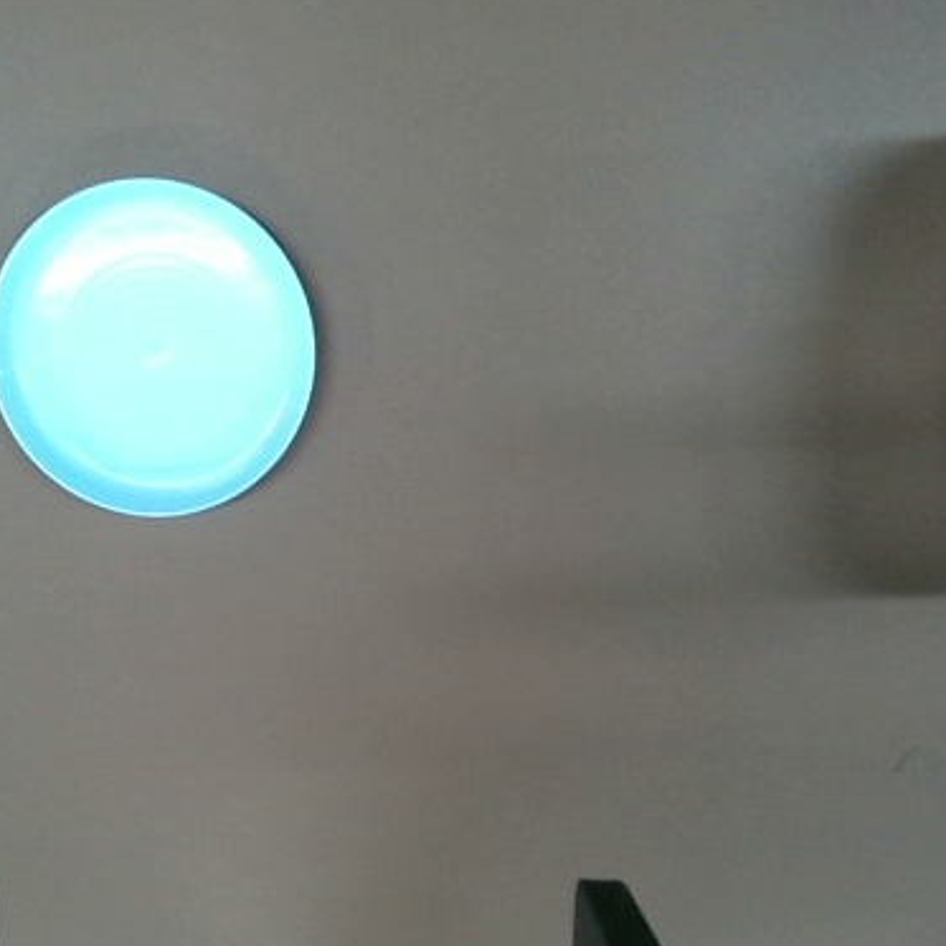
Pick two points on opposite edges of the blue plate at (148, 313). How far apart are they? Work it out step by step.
Actual span ≈ 18.4 cm
Edges: (150, 181), (150, 516)
Span in pixels = 516 - 181 = 335 px
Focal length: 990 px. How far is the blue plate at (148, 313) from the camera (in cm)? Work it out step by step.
Distance = focal length × actual span / span in pixels = 990 × 18.4 / 335 = 54.4 cm
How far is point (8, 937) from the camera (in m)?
0.666
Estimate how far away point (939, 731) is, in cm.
60.5
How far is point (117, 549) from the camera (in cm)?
59.4
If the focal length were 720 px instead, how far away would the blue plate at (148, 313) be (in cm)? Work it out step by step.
Distance = focal length × actual span / span in pixels = 720 × 18.4 / 335 = 39.5 cm
